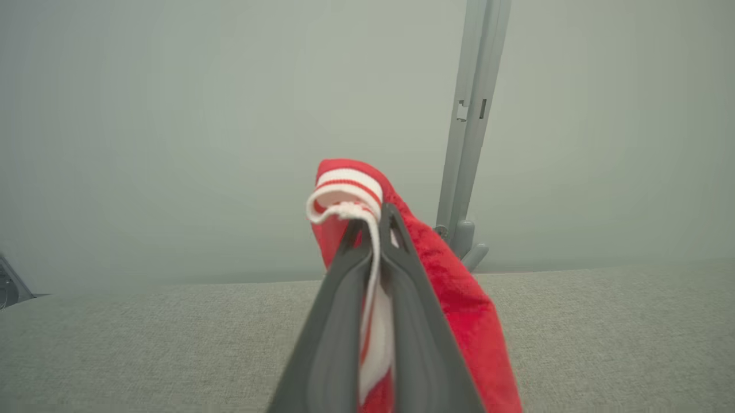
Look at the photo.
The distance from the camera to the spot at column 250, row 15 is 0.42 m.
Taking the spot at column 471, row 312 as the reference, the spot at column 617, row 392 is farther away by 0.08 m.
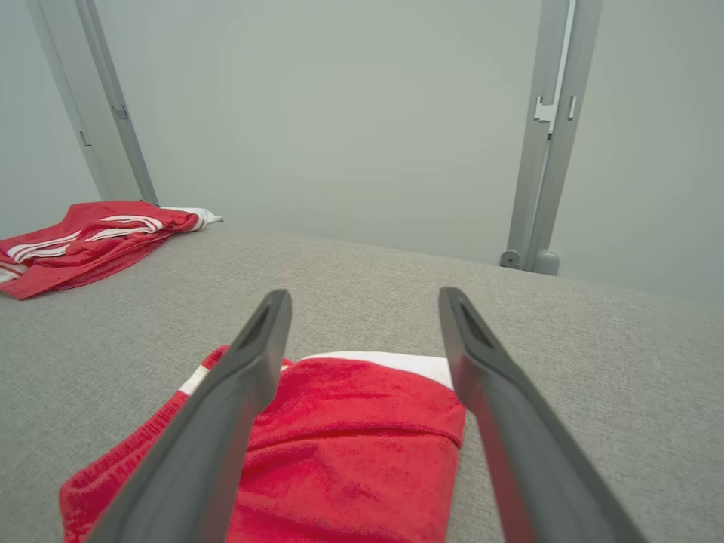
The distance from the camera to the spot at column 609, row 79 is 0.54 m.
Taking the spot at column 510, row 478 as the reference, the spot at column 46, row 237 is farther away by 0.41 m.
